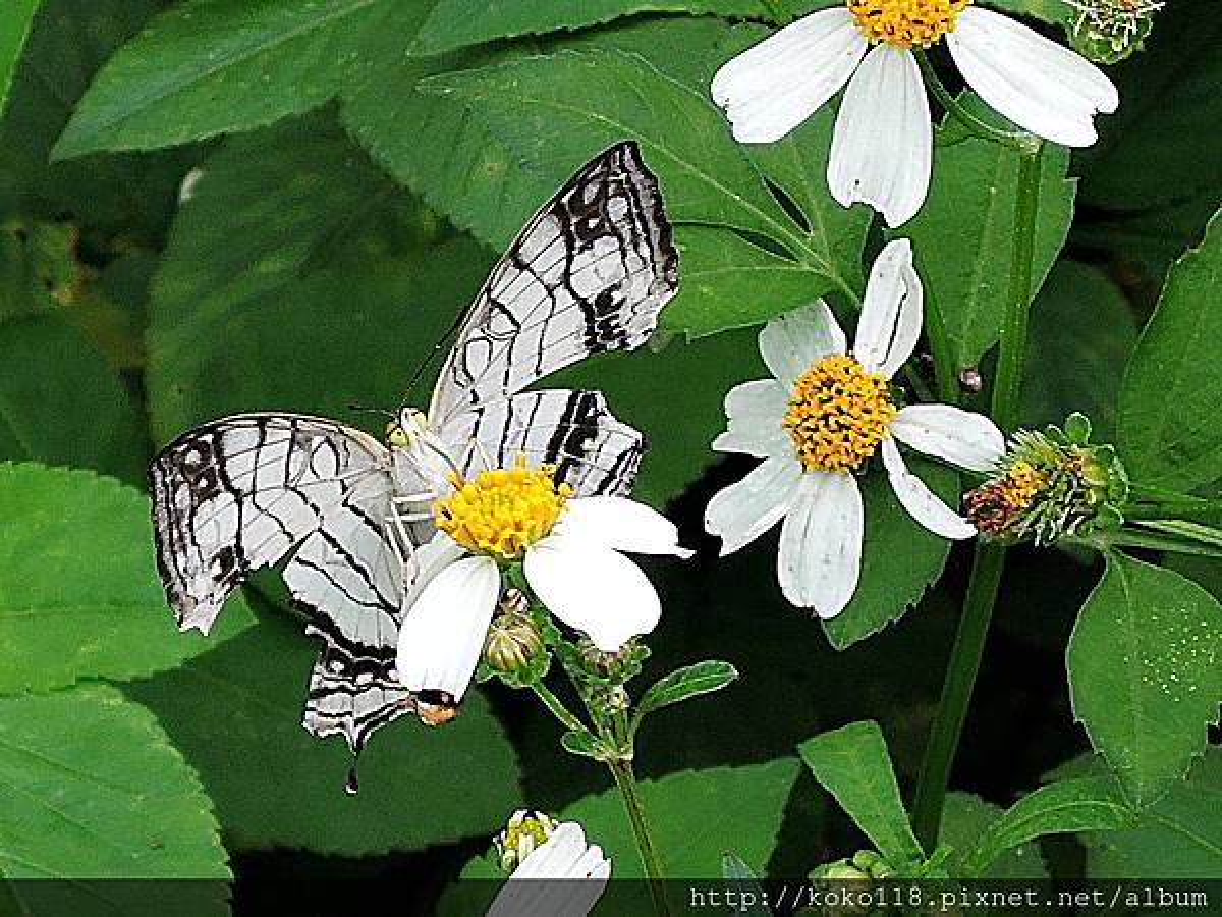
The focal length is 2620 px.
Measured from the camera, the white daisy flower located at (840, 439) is 22 cm away.
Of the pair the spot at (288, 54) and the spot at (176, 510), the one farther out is the spot at (288, 54).
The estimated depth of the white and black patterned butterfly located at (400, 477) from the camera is 20 cm.
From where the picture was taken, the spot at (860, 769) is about 21 cm away.
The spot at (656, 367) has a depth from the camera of 27 cm.
